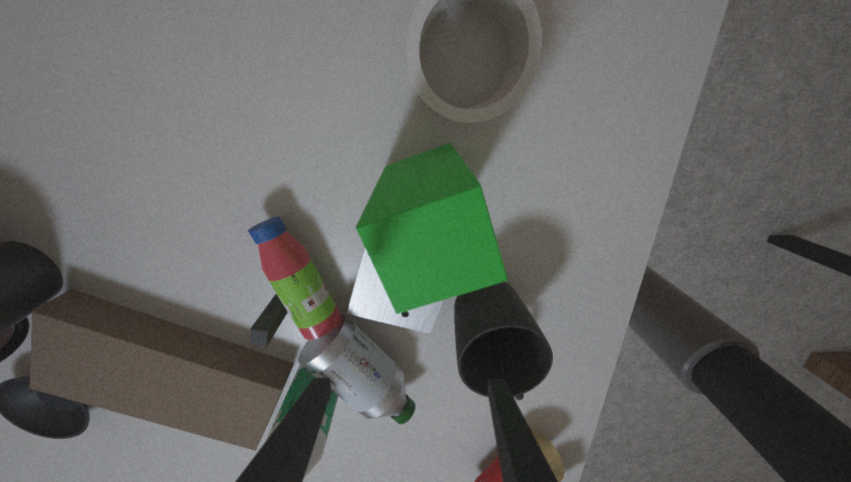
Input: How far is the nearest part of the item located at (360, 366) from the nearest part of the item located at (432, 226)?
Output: 120 millimeters
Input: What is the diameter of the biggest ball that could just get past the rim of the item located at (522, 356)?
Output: 80 millimeters
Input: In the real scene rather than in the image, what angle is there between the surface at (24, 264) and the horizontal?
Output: 83°
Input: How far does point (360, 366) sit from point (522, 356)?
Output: 164 millimeters
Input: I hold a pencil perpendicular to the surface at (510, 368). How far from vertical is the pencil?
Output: 87°
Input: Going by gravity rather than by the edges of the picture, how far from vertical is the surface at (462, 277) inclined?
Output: 90°
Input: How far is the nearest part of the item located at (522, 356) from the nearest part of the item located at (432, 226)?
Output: 88 millimeters
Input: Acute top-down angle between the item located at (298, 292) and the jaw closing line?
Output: 72°
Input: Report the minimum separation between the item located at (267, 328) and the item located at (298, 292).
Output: 7 millimeters
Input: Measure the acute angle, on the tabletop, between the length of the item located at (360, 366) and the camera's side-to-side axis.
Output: 53°
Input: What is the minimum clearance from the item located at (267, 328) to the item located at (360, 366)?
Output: 36 millimeters
